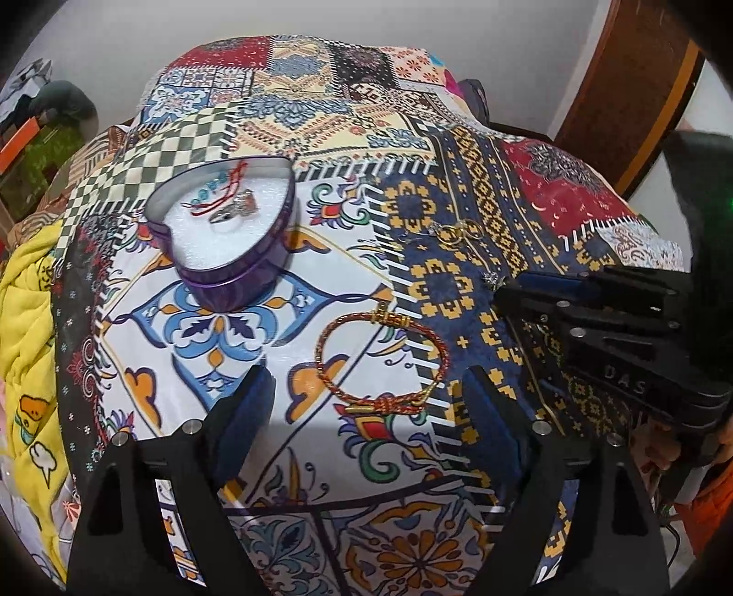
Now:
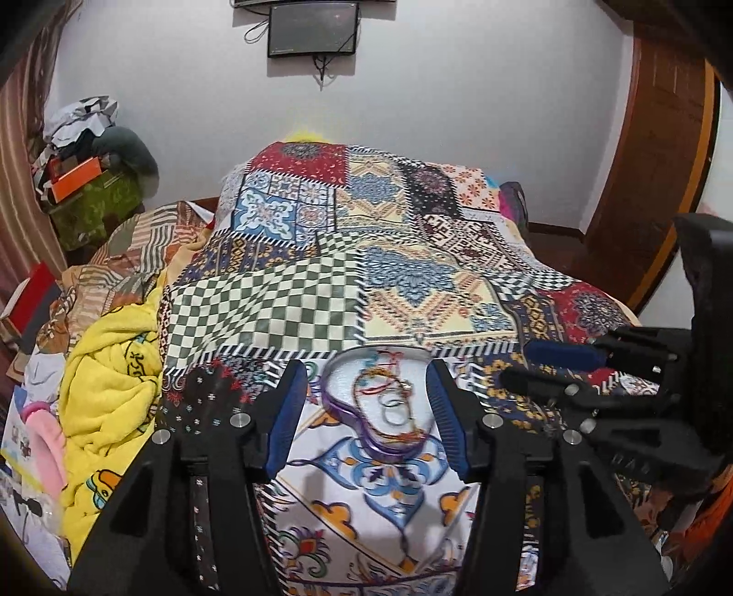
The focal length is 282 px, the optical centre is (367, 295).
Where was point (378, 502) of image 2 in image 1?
[188, 368]
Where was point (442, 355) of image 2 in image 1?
[322, 176]
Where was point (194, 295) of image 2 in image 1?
[87, 184]
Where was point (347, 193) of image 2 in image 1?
[266, 73]
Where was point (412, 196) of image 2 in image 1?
[339, 68]
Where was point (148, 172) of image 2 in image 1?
[87, 116]
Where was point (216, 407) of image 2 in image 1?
[73, 277]
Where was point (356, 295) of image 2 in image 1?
[224, 128]
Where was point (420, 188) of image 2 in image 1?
[349, 62]
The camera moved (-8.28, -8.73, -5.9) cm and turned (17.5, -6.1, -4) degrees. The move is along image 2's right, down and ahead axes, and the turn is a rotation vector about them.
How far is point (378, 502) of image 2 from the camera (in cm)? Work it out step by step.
Match in image 1: (188, 368)
Lens distortion: too large to triangulate
Estimated depth ≈ 16.2 cm
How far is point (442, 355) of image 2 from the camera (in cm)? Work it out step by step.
Match in image 1: (322, 176)
Lens distortion: too large to triangulate
Estimated depth ≈ 27.2 cm
